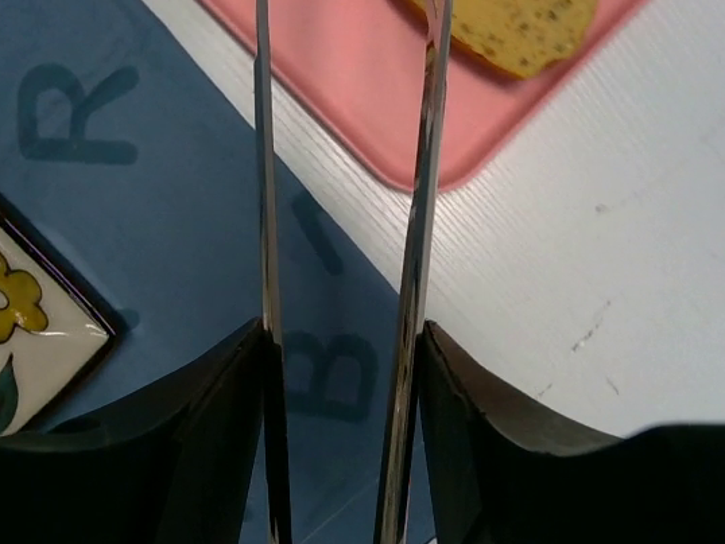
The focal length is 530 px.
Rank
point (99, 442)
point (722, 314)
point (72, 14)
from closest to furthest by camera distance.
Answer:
point (99, 442) < point (72, 14) < point (722, 314)

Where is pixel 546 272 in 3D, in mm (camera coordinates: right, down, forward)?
(95, 0, 272)

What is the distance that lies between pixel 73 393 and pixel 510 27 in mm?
265

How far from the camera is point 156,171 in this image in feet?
0.838

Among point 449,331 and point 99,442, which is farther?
point 449,331

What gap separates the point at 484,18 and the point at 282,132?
106 mm

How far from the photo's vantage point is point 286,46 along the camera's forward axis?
0.812 ft

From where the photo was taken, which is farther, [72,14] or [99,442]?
[72,14]

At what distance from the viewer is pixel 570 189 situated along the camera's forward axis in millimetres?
267

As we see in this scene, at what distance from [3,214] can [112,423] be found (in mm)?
215

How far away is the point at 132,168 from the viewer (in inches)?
10.04

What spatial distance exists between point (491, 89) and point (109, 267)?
206 mm

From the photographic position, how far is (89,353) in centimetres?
25.0

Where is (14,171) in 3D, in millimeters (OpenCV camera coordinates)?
(-168, -49, 253)

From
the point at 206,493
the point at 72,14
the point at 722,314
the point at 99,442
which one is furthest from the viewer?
the point at 722,314

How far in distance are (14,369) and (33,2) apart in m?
0.174

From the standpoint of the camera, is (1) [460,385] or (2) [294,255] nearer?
(1) [460,385]

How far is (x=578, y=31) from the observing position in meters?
0.231

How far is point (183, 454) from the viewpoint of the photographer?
7.9 centimetres

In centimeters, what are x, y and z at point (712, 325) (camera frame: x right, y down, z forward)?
(18.8, 2.9, 28.0)

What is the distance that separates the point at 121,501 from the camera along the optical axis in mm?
60

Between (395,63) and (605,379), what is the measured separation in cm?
19.7

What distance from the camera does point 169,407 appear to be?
0.084m
